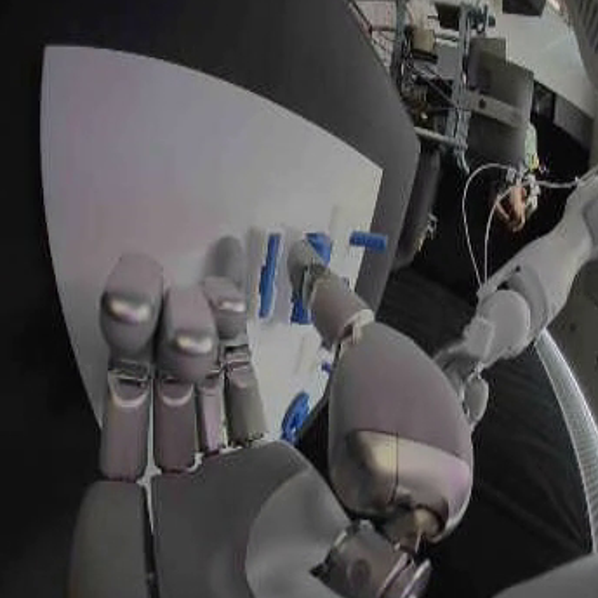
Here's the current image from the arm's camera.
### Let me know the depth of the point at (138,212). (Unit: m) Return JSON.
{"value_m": 0.080}

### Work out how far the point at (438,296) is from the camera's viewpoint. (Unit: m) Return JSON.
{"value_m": 2.628}

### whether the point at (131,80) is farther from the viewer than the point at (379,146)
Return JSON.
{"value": false}

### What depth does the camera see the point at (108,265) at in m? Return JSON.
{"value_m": 0.076}

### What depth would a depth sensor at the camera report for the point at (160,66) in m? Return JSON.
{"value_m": 0.065}

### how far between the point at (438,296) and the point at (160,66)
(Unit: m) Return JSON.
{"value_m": 3.118}

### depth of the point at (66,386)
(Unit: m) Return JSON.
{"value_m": 0.071}

